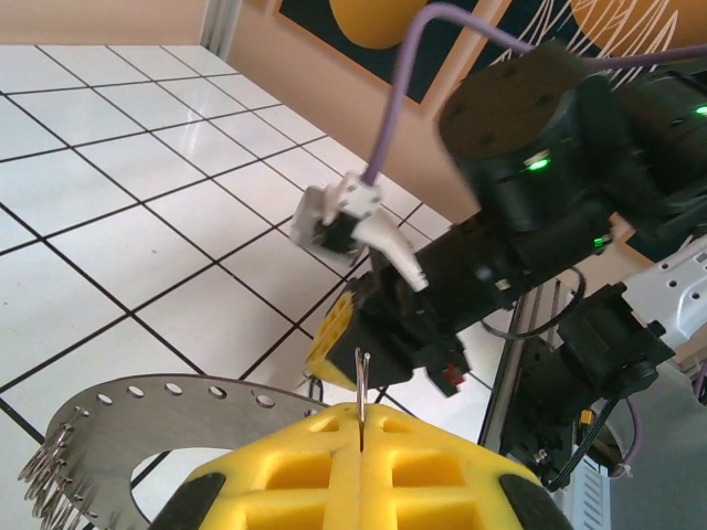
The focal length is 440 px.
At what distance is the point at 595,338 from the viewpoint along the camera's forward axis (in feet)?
1.315

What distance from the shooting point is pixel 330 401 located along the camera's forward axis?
1.202 ft

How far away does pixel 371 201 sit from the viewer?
224 millimetres

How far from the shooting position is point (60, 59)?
55.6 centimetres

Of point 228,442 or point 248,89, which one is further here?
point 248,89

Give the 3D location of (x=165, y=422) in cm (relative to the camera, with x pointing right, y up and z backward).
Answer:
(-5.2, -4.4, -12.2)

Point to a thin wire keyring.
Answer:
[361,381]

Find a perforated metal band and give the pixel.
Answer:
(133,406)

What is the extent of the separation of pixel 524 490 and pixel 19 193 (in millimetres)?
457

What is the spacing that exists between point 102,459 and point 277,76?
0.804 metres

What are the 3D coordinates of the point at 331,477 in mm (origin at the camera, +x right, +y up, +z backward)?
(-3, -31, -64)

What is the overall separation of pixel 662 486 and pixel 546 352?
0.582 feet

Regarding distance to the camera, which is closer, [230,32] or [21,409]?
[21,409]

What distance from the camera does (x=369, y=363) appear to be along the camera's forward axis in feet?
0.886

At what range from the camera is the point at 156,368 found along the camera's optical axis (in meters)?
0.319

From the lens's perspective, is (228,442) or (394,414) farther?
(228,442)

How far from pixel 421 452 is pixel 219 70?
0.809 meters

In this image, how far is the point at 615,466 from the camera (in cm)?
46.0

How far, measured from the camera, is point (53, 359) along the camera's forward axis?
0.293m
